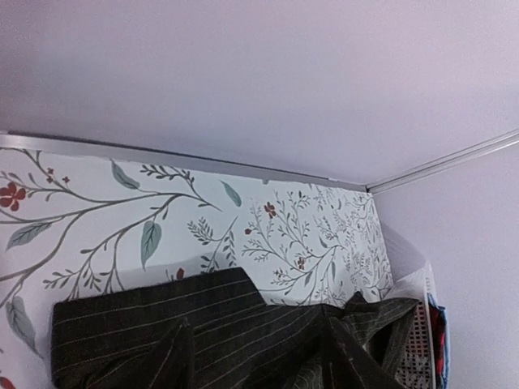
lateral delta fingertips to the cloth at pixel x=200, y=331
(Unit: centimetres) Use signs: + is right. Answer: -3.9
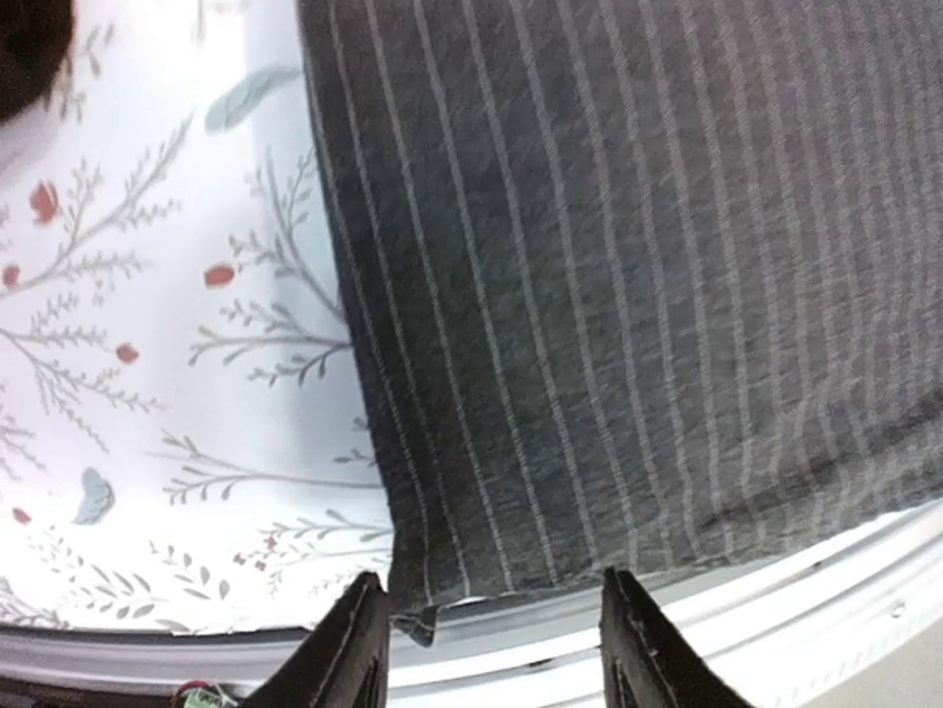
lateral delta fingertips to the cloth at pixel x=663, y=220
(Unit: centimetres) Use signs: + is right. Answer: +4.3
